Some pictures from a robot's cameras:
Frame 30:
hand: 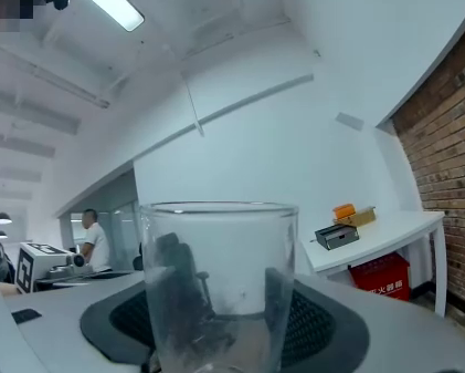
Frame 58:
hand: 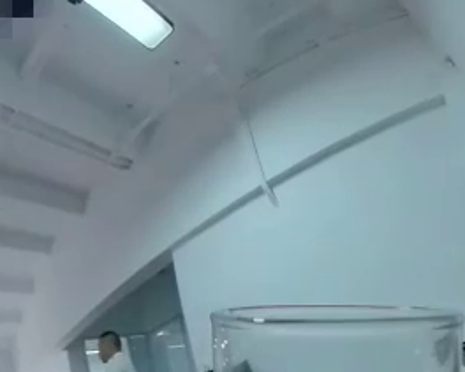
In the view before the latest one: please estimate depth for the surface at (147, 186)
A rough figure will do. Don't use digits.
one hundred eighty-two centimetres
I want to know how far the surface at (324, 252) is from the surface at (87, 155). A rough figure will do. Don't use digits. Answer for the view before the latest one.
three hundred forty-four centimetres
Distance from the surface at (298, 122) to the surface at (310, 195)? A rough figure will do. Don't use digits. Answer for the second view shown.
fifty-three centimetres
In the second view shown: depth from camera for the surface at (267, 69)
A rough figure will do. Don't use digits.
two hundred twenty-four centimetres
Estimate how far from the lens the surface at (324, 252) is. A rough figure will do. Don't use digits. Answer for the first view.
eighty-six centimetres
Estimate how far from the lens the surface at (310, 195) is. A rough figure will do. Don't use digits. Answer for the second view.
one hundred sixty-two centimetres
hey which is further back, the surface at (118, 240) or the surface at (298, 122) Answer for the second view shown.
the surface at (118, 240)
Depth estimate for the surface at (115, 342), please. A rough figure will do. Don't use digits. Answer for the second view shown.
one hundred ninety-eight centimetres
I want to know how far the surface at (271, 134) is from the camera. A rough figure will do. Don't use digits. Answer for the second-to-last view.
one hundred forty-four centimetres
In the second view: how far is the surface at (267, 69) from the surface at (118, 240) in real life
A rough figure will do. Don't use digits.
two hundred twelve centimetres
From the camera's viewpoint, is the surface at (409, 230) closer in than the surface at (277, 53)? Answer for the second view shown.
yes
